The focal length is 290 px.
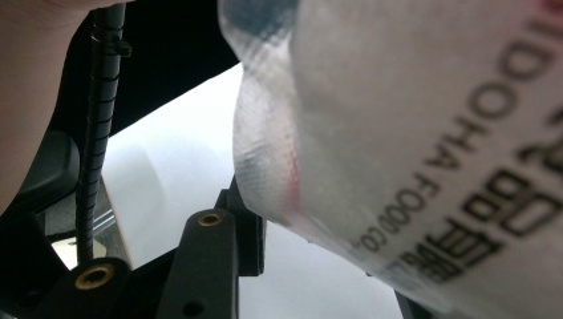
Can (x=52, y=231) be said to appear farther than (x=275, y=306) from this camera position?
Yes

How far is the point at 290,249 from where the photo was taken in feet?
0.75

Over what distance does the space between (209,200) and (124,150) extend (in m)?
0.16

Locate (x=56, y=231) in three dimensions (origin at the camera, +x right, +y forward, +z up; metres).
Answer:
(-0.894, 1.139, -0.290)

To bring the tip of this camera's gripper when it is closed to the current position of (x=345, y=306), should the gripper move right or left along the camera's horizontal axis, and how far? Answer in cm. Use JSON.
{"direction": "right", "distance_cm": 3.5}

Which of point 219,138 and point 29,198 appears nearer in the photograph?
point 29,198

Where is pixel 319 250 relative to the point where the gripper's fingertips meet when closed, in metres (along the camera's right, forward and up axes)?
(0.021, 0.111, -0.064)

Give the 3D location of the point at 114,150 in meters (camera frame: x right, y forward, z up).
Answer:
(-0.210, 0.363, 0.010)

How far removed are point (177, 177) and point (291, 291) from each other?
0.17 meters

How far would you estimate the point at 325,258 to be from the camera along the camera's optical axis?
0.715 ft

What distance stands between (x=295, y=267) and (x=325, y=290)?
2.8 centimetres

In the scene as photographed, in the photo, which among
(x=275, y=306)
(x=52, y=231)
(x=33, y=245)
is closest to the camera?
(x=275, y=306)

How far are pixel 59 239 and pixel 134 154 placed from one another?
3.239 ft

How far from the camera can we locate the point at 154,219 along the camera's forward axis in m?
0.28

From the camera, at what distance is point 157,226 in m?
0.27

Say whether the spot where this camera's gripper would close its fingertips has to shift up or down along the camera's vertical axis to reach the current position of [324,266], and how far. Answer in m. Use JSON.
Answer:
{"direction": "down", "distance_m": 0.073}

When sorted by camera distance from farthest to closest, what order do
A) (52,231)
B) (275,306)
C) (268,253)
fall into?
(52,231)
(268,253)
(275,306)

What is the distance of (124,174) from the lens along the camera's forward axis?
1.086 feet

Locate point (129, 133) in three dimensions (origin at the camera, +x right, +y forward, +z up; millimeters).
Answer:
(-199, 377, 33)

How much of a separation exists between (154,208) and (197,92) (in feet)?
0.58

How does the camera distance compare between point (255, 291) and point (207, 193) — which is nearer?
point (255, 291)

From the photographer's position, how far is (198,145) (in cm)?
33.1

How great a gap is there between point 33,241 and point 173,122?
18.4 centimetres

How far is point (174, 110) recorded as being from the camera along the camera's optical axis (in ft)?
1.26

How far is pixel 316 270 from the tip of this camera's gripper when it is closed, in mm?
128

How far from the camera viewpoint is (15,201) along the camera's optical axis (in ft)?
0.70

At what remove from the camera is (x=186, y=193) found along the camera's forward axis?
0.29 meters
